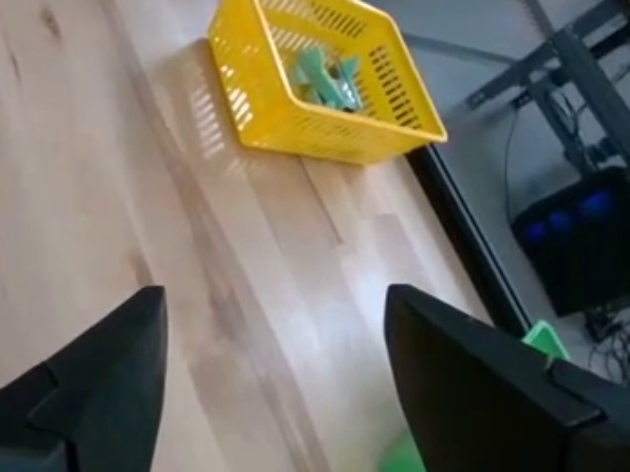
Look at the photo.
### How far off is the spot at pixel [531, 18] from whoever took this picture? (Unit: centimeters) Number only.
442.2

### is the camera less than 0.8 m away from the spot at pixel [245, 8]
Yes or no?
yes

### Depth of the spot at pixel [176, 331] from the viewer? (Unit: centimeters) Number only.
26.0

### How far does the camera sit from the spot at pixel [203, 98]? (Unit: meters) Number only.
0.344

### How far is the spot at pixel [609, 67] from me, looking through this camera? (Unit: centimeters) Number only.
314.8

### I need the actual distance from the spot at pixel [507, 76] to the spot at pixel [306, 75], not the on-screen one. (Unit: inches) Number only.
123.3

